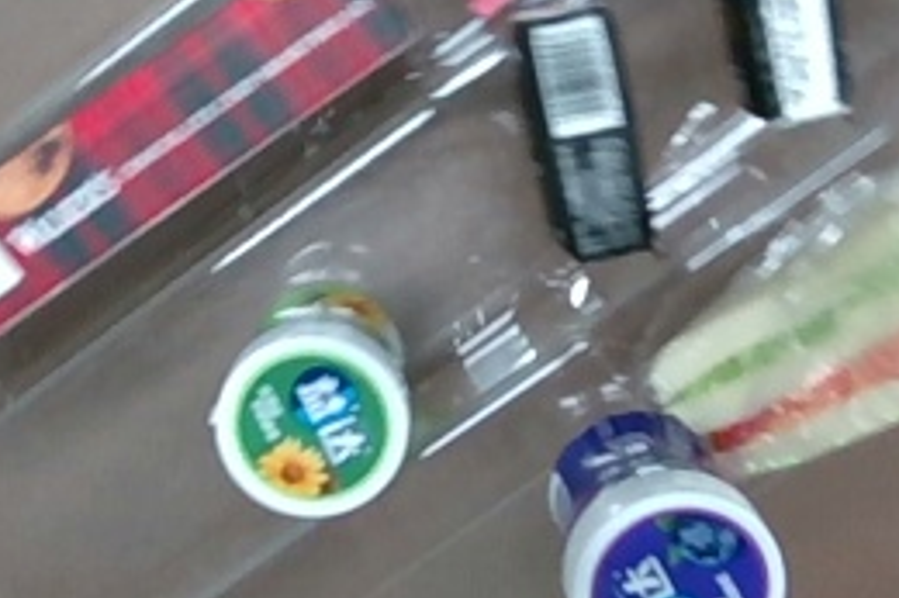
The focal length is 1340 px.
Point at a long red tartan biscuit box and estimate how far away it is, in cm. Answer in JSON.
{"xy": [316, 25], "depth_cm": 40.1}
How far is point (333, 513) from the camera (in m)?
0.386
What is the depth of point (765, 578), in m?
0.334
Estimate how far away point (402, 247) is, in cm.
51.0
